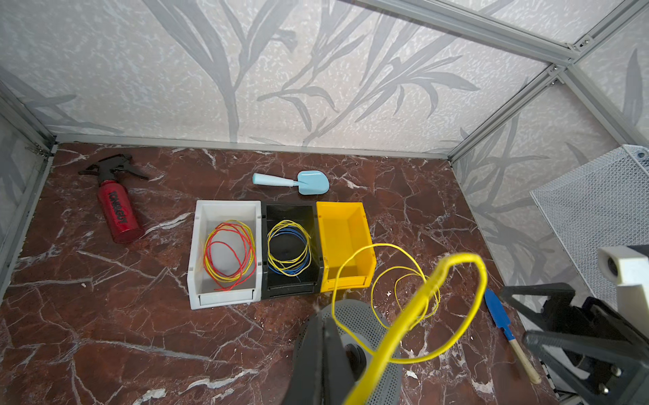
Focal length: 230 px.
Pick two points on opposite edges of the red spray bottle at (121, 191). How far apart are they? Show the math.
Actual size ~ 18.1 cm
Edge pixels: (104, 158), (143, 234)
Size in the image = sqrt((143 - 104)**2 + (234 - 158)**2) = 85 px
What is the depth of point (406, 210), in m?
0.695
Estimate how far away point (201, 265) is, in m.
0.437
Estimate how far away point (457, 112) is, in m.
0.718
